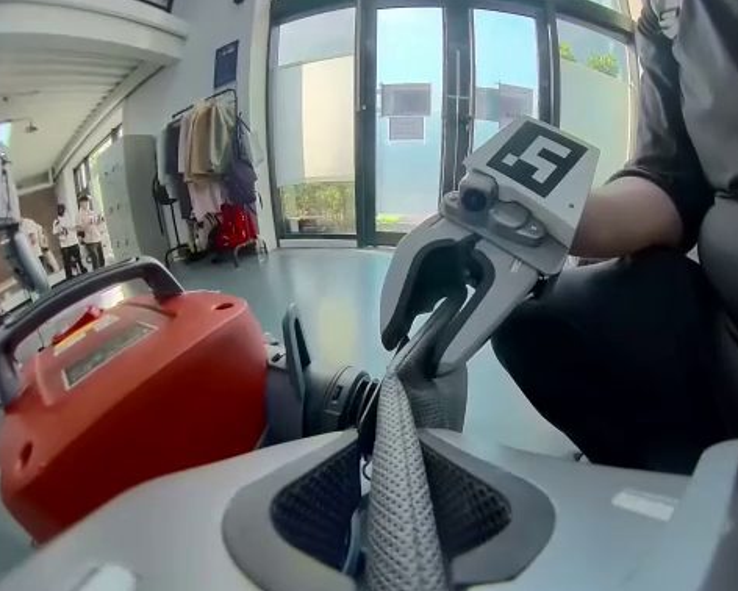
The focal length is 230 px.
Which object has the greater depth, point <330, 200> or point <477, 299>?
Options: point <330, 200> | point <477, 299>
point <330, 200>

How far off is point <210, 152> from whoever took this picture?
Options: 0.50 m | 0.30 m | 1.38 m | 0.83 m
1.38 m

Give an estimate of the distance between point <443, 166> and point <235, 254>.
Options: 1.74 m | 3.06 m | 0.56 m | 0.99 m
1.74 m

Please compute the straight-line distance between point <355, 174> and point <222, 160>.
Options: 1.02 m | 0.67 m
1.02 m

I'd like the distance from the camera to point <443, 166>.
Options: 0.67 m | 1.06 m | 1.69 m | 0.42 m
1.69 m

